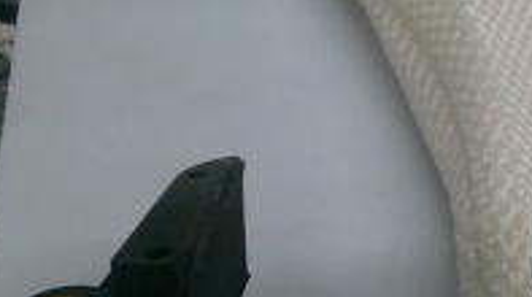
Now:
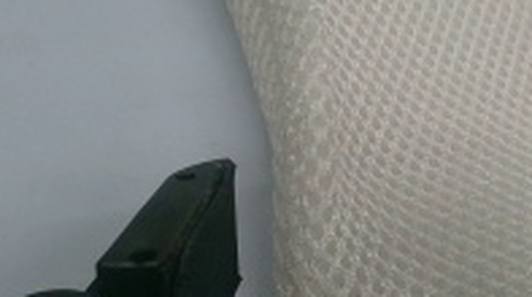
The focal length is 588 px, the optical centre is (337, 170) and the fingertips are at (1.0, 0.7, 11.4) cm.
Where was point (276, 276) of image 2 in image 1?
out of view
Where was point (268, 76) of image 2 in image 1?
[445, 132]
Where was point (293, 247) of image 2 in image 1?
[487, 279]
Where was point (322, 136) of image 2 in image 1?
[511, 182]
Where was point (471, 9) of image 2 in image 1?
out of view
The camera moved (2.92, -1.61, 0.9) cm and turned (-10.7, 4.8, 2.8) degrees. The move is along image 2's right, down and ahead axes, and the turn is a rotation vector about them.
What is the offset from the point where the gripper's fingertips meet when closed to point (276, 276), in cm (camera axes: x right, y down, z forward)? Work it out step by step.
Match in image 1: out of view, so can't triangulate
Depth by eye ≈ 13.0 cm
Right of the camera = (x - centre x) · depth / focal length = (276 - 337) · 13.0 / 588 = -1.3 cm
Down from the camera = (y - centre y) · depth / focal length = (276 - 170) · 13.0 / 588 = 2.3 cm
From the fingertips = (right, down, depth) - fingertips = (-1.3, 2.3, 13.0) - (1.0, 0.7, 11.4) = (-2.3, 1.6, 1.6) cm
Would the fingertips close on that exact spot? no
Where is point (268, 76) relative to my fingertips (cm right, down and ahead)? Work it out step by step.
Match in image 1: (445, 132)
Lens distortion: small
Without the rotation = (445, 132) rotated by (10.7, -4.8, -2.8) degrees = (392, 16)
Shift in x = 392 - 268 = 124 px
Pixels from centre = 392 - 337 = 55 px
Depth = (focal length · move right - pixels from centre · move ahead) / shift = (588 · 2.92 - 55 · 0.9) / 124 = (1716.96 - 49.5) / 124 = 1667.46 / 124 = 13.4 cm
Right of the camera = (x - centre x) · depth / focal length = (268 - 337) · 13.4 / 588 = -1.6 cm
Down from the camera = (y - centre y) · depth / focal length = (76 - 170) · 13.4 / 588 = -2.1 cm
From the fingertips = (right, down, depth) - fingertips = (-1.6, -2.1, 13.4) - (1.0, 0.7, 11.4) = (-2.6, -2.8, 2.0) cm
Would the fingertips close on that exact spot? no
